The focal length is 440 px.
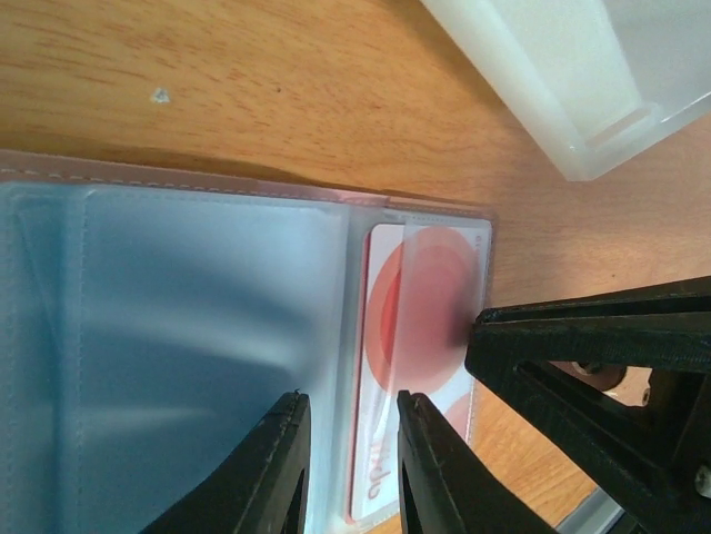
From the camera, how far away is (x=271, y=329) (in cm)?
9.4

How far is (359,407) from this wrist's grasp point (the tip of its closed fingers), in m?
0.021

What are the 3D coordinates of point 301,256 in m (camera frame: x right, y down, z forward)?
(-0.011, -0.002, 0.097)

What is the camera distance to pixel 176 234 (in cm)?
7.6

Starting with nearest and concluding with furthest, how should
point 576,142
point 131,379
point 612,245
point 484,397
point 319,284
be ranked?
1. point 131,379
2. point 319,284
3. point 576,142
4. point 484,397
5. point 612,245

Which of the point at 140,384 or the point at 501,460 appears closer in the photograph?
the point at 140,384

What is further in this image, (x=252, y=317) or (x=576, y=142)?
(x=576, y=142)

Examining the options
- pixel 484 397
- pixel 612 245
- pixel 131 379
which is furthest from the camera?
pixel 612 245

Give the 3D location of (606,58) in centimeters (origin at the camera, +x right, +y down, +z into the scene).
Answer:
(6.5, -5.2, 11.0)

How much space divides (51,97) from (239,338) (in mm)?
54

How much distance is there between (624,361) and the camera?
108 millimetres

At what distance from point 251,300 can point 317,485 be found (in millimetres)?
56

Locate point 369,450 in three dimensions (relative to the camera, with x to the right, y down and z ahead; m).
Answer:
(0.005, 0.052, 0.121)

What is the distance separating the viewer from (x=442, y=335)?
0.449ft

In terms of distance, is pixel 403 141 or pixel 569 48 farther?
pixel 403 141

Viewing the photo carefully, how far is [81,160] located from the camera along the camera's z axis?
0.252ft

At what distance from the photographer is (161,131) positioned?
85mm

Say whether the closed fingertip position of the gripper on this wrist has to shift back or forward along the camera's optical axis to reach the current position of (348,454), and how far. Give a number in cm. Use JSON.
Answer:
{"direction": "forward", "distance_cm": 2.1}

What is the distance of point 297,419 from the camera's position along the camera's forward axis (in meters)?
0.086

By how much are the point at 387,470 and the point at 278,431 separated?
66 mm

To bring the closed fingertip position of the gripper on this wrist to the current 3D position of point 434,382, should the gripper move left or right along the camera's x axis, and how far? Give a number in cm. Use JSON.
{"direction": "right", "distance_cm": 2.6}

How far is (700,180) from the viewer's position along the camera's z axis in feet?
1.164

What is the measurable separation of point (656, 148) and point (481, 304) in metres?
0.210

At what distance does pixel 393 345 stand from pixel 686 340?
2.73 inches

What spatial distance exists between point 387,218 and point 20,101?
0.080 metres

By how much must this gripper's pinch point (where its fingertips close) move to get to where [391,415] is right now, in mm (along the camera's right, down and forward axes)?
(11, 10, 30)

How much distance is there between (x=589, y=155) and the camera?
0.432ft
